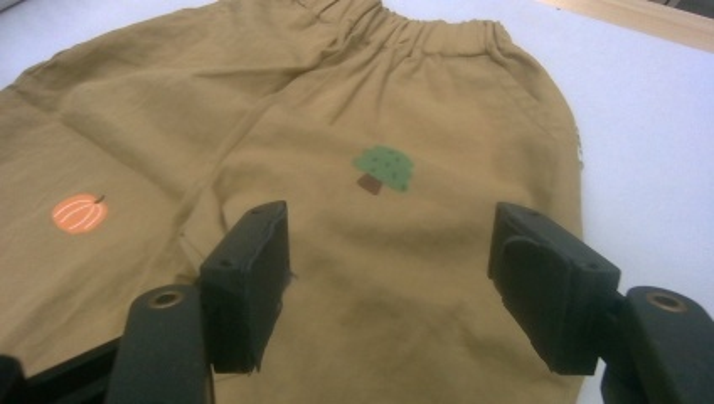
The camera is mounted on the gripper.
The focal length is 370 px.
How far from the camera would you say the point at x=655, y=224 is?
Roughly 20.0 cm.
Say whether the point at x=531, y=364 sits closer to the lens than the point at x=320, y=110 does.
yes
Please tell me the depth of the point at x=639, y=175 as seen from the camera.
21.8 cm.
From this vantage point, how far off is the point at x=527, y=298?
Approximately 8.3 cm.
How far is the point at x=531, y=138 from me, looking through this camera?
Somewhere near 23.3 cm.
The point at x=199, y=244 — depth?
Around 18.6 cm.
